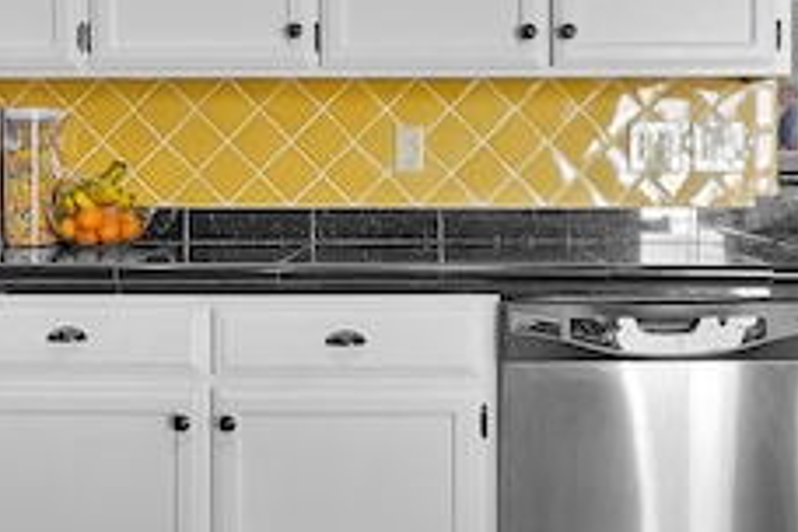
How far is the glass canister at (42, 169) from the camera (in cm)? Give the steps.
Endpoints: (38, 108), (38, 248)
True size ≈ 32.9 cm
Apparent size = 248 - 108 = 140 px
Focal length ≈ 1150 px
Depth = focal length × true size / apparent size = 1150 × 32.9 / 140 = 270.2 cm
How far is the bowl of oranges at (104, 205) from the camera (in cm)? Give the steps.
Endpoints: (53, 211), (144, 212)
True size ≈ 21.1 cm
Apparent size = √((144 - 53)² + (212 - 211)²) = 91 px
Depth = focal length × true size / apparent size = 1150 × 21.1 / 91 = 266.6 cm
